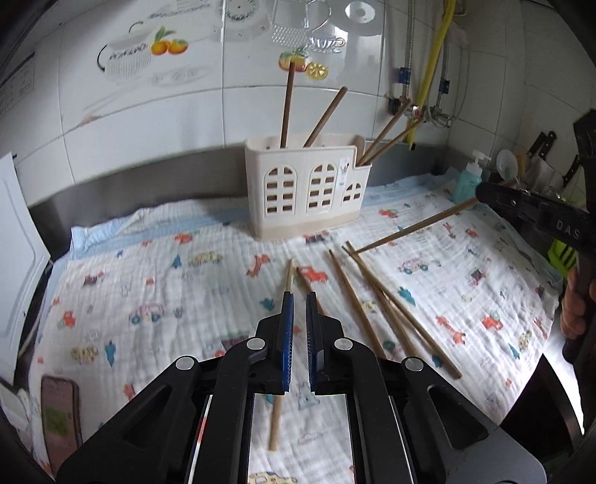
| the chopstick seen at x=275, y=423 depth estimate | 15.2 cm |
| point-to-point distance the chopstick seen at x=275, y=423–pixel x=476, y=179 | 64.1 cm |
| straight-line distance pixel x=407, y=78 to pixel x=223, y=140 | 41.7 cm |
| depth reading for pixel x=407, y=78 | 37.4 cm |
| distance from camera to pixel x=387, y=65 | 37.8 cm |
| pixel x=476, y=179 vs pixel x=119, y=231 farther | pixel x=476, y=179 |
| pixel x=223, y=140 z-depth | 37.5 cm |
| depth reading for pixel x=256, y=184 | 29.0 cm |
